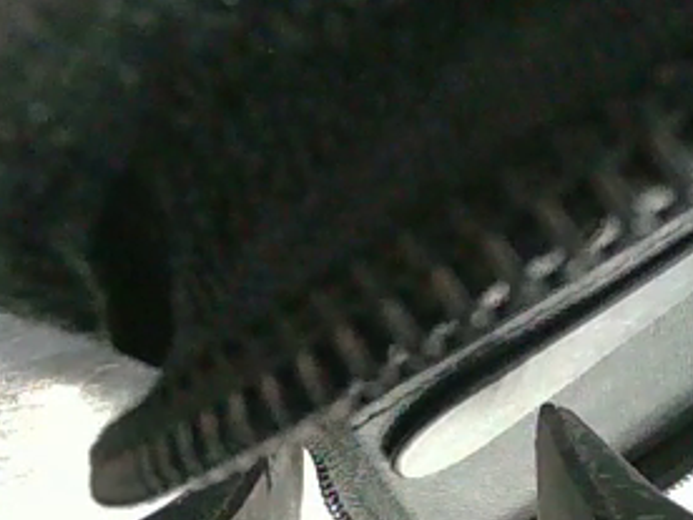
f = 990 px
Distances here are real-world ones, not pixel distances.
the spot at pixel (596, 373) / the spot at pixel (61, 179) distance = 4 in
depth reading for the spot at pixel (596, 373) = 7 in
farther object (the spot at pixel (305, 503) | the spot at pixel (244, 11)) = the spot at pixel (305, 503)
